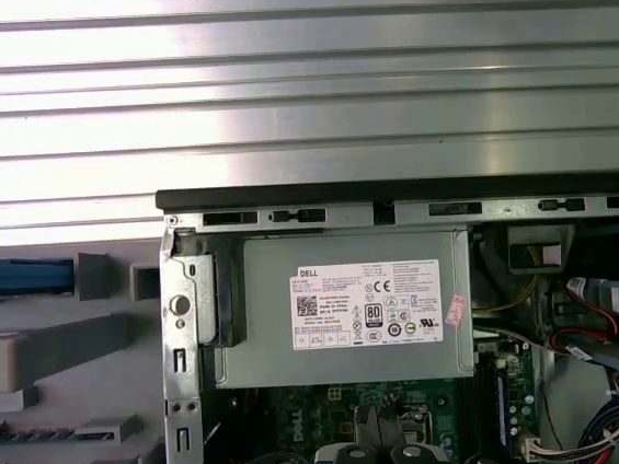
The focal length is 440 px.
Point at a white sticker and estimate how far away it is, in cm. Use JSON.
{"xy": [364, 303], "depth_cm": 22.3}
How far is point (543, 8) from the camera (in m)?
0.392
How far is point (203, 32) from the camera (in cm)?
38.4
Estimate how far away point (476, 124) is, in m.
0.388
